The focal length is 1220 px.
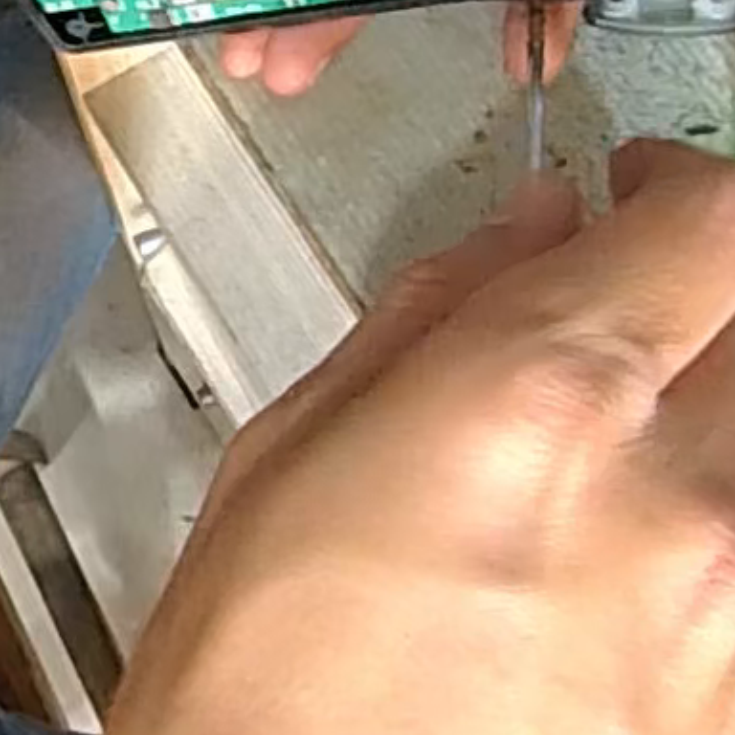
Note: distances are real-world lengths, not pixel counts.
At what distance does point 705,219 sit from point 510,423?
0.144ft

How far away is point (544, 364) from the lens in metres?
0.151

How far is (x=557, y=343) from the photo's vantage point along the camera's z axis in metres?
0.153

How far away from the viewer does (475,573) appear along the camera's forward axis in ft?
0.486

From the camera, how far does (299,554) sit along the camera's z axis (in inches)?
5.92

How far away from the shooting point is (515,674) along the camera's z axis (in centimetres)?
14.8

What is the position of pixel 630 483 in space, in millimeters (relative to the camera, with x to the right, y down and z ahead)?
(31, 13, 153)

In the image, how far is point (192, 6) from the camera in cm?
24.5

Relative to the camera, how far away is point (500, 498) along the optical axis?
149mm

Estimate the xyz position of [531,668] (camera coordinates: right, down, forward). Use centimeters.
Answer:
(1.8, 3.4, 14.8)

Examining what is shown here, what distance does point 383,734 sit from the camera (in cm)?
14.6

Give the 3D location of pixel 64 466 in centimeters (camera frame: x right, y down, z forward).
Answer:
(-26.9, 8.5, 108.1)

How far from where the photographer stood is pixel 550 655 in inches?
5.87
